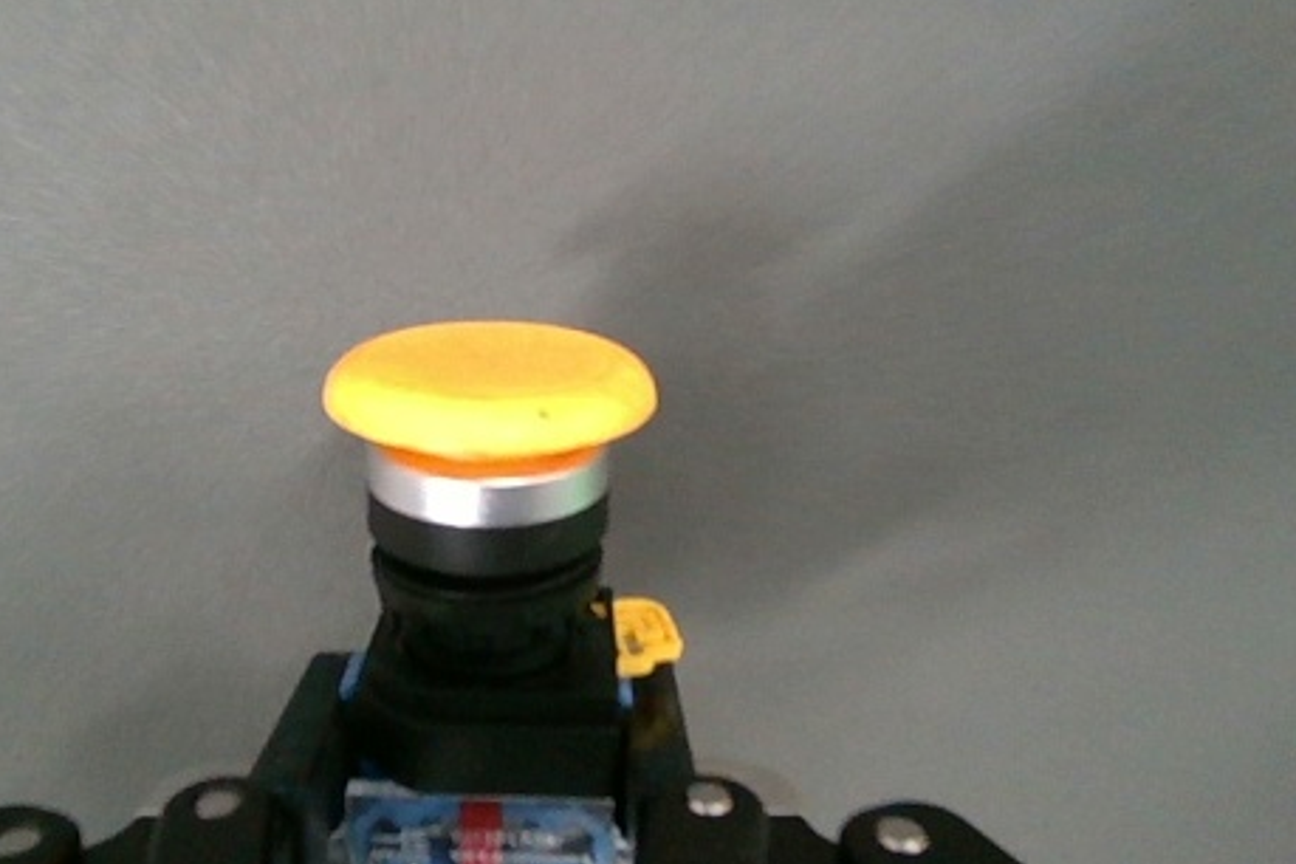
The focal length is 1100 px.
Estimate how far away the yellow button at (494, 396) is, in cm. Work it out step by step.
True span ≈ 4.0 cm
Endpoints: (323, 396), (656, 396)
Apparent span = 656 - 323 = 333 px
Depth = focal length * true span / apparent span = 1100 * 4.0 / 333 = 13.2 cm
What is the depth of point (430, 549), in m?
0.125
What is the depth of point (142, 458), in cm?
19.5
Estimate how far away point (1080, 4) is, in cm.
17.6
